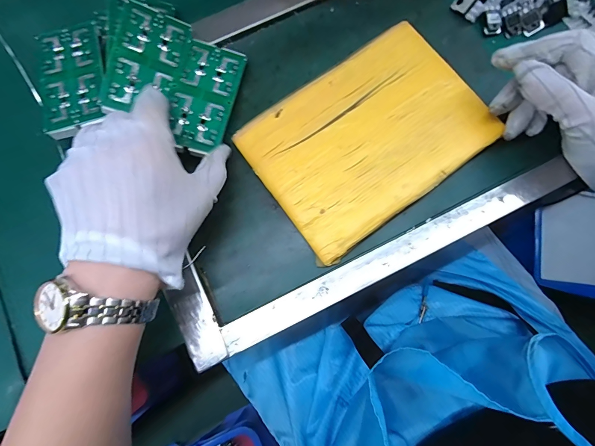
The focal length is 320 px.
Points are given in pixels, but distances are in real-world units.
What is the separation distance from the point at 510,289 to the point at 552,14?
1.057 ft

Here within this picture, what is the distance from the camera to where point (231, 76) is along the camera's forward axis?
30.2 cm

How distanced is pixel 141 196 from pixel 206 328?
0.380 ft

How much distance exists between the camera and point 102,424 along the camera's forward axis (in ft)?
0.717

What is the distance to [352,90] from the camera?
0.923ft

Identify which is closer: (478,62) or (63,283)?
(63,283)

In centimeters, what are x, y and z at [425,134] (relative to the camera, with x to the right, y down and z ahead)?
(11.1, -7.6, 26.9)

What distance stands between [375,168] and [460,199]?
0.081 meters

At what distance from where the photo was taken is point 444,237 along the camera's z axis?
25.7cm

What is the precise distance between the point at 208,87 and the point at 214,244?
0.141m

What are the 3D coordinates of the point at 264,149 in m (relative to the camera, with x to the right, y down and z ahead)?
(-0.027, -0.063, 0.279)

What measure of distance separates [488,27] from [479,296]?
323 mm

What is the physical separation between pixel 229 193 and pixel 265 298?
0.099 meters

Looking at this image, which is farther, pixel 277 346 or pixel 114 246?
pixel 277 346

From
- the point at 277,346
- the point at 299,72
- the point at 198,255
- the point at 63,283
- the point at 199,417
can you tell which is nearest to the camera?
the point at 63,283

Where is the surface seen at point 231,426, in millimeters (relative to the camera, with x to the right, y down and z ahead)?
(-169, 530, 826)

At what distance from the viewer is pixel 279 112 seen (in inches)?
11.25

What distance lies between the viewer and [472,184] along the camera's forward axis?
26.9 cm

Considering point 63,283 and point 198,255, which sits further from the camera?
point 198,255

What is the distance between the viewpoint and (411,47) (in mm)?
289

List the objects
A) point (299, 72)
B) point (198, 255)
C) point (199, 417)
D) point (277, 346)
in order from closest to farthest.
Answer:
point (198, 255), point (299, 72), point (277, 346), point (199, 417)

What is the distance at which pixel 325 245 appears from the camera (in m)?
0.258

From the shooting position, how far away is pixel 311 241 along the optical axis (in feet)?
0.863
